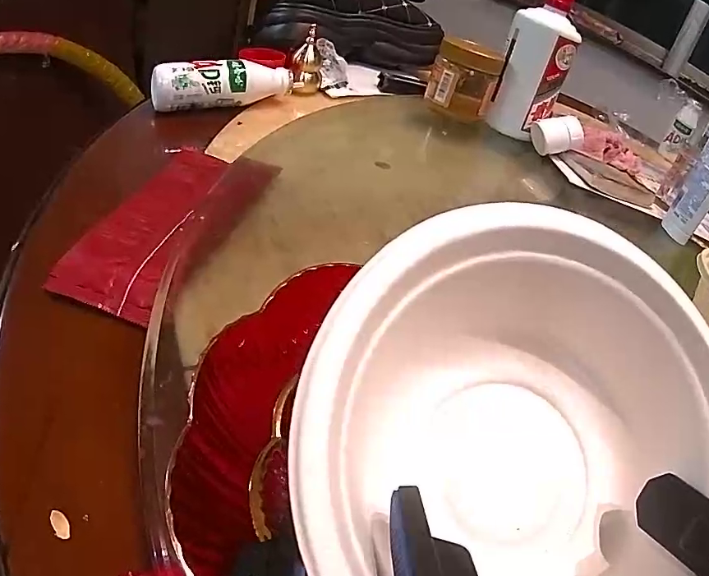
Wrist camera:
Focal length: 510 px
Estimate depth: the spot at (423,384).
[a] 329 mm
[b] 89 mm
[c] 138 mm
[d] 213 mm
[c]
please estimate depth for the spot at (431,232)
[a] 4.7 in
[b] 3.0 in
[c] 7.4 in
[a]
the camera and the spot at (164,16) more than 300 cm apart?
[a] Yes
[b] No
[b]
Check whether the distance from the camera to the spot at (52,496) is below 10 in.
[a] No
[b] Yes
[b]
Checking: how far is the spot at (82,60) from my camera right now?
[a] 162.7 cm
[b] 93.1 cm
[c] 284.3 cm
[b]
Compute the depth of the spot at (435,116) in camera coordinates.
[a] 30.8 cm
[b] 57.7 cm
[b]
